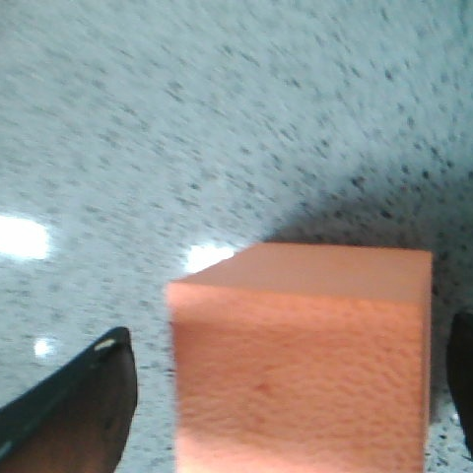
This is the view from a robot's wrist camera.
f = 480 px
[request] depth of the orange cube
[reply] About 100 mm.
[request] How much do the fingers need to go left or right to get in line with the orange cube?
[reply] Right 1 mm.
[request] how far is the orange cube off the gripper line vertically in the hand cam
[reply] Up 14 mm.
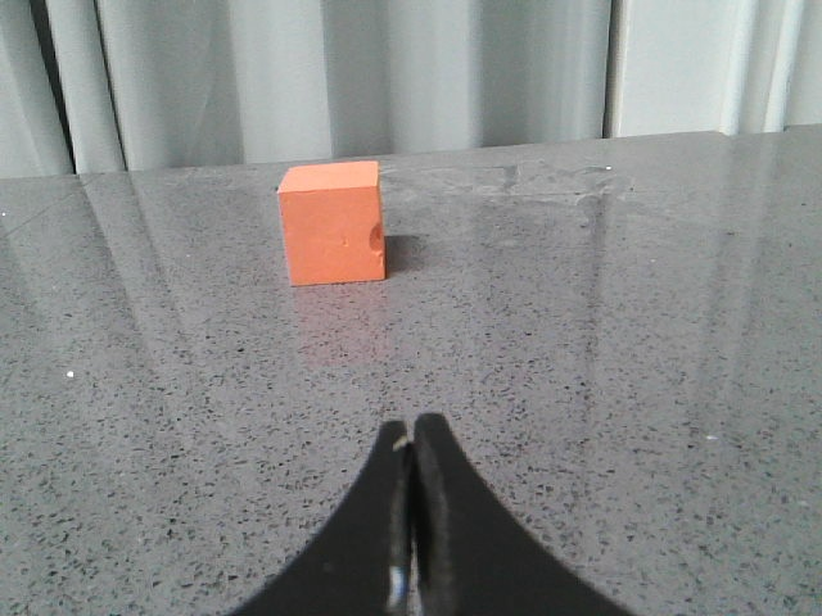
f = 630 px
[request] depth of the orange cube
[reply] About 378 mm.
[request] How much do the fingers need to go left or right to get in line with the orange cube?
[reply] Left 49 mm.
